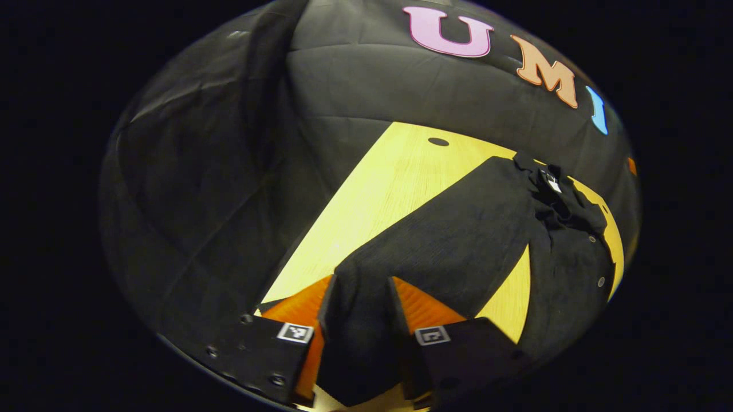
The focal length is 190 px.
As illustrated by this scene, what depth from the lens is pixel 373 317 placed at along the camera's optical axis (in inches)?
4.11

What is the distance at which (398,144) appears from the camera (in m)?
0.34

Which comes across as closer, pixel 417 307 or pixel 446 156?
pixel 417 307

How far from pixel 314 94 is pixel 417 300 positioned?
0.72m

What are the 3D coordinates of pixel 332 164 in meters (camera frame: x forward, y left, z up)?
(0.700, 0.134, 0.200)

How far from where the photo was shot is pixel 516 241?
0.15 metres

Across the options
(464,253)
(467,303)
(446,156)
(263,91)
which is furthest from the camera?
(263,91)

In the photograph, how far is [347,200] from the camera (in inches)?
7.90

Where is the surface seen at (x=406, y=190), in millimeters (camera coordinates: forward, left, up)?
(219, -49, 24)

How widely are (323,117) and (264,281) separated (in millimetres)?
672

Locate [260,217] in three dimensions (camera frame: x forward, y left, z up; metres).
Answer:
(0.469, 0.310, -0.030)

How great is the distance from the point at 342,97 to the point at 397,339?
2.262ft

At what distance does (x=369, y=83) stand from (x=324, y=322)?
0.67m

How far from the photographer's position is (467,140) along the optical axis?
420mm

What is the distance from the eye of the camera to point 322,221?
0.574ft

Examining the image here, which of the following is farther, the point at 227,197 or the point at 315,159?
the point at 315,159

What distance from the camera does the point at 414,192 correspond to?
216 millimetres

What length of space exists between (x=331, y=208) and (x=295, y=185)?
476mm

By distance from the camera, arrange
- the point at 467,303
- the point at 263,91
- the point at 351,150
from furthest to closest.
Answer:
1. the point at 351,150
2. the point at 263,91
3. the point at 467,303

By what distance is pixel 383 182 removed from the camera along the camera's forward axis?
23.0 cm

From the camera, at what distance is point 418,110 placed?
49.4cm

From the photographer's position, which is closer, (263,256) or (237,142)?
(237,142)

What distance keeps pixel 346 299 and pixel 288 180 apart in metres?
0.55
